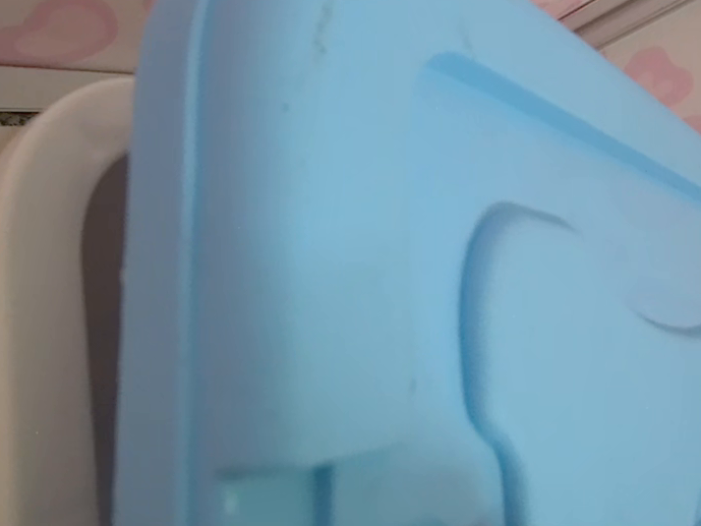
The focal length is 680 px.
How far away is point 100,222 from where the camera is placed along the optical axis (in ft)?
0.36

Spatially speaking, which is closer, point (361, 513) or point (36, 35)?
point (361, 513)

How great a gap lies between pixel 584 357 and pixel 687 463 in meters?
0.05

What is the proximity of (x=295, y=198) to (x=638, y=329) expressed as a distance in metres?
0.10

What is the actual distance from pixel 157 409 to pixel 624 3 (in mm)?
565

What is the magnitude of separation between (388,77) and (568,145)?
62 mm

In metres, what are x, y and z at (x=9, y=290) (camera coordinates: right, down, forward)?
(-0.048, 0.003, 0.097)

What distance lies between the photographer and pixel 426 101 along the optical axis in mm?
99

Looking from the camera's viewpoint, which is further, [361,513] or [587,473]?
[587,473]

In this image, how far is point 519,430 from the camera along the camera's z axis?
10.3 centimetres

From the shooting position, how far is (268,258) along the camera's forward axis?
7.1 centimetres

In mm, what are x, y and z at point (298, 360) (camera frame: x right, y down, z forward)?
(-5, 9, 70)

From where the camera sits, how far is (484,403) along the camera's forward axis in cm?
9.8

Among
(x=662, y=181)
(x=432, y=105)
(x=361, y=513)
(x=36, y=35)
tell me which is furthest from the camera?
(x=36, y=35)

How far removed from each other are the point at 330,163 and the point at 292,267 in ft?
0.04

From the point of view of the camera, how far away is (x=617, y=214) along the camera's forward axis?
149 mm

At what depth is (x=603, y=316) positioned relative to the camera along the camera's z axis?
5.23 inches

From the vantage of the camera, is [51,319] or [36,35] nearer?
[51,319]

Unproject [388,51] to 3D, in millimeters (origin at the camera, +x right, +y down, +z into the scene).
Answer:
(5, -26, 88)

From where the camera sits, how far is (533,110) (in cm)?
12.3

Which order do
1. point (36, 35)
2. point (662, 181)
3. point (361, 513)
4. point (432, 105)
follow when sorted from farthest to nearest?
point (36, 35), point (662, 181), point (432, 105), point (361, 513)

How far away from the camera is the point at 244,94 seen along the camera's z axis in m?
0.07

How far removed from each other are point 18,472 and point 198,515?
1.50 inches
